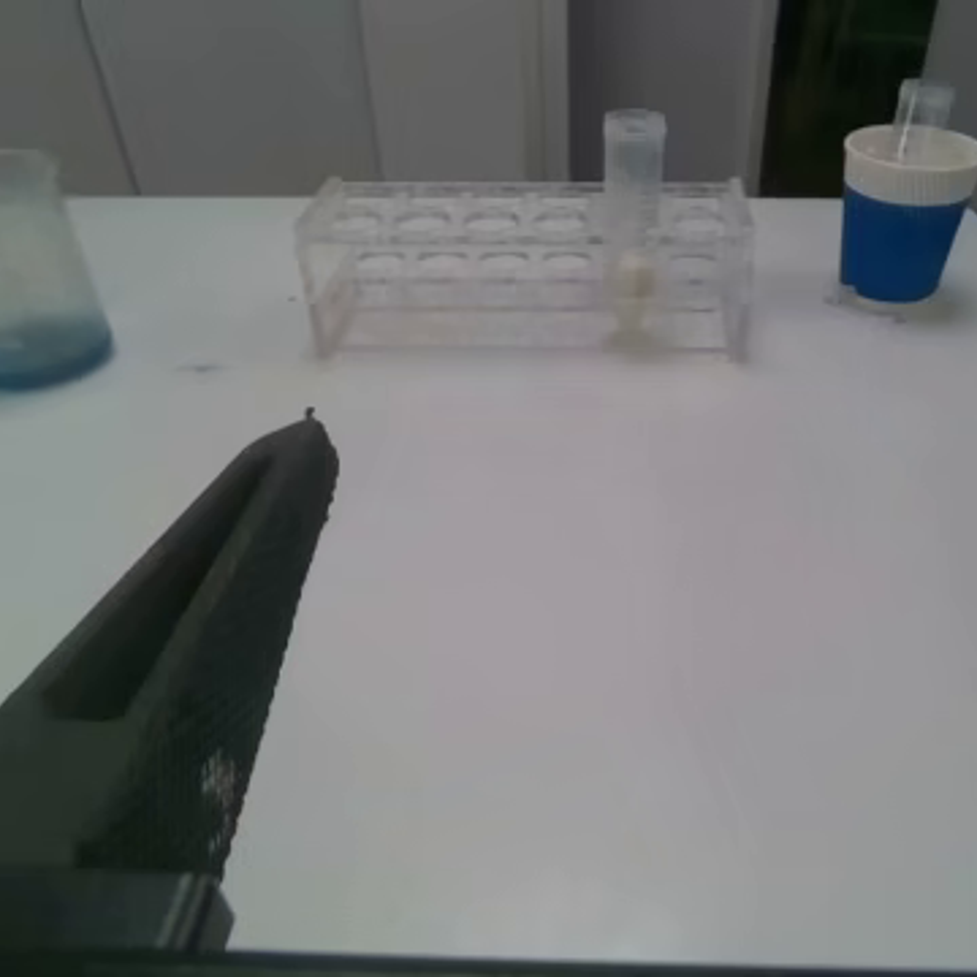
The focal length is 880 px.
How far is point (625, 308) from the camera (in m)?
0.472
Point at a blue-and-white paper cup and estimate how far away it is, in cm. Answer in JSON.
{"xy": [907, 199], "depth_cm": 47.9}
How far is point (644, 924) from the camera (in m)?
0.245
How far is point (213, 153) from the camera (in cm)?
135.9
